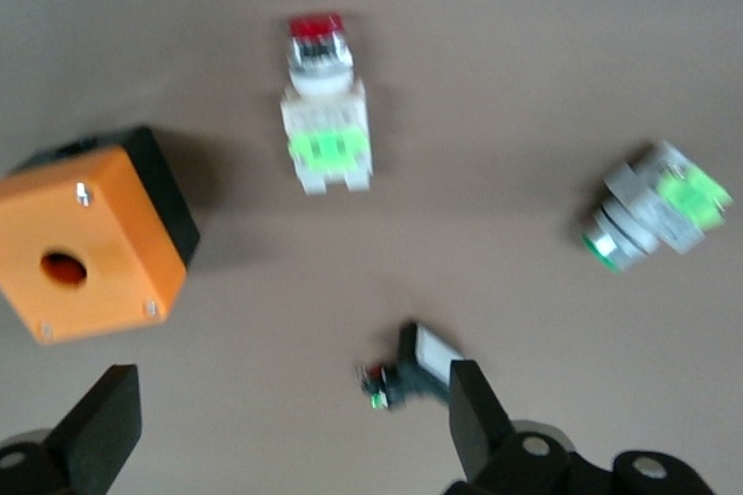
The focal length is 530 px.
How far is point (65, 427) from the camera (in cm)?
11.6
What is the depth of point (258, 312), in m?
0.326
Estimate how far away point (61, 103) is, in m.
0.266
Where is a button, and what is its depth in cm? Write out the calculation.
Location: (327, 115)
Edge pixels: (314, 14), (331, 183)
Size in pixels = √((331 - 314)² + (183 - 14)²) = 170 px
Actual size ≈ 7.9 cm
Depth = focal length × actual size / size in pixels = 530 × 7.9 / 170 = 24.6 cm
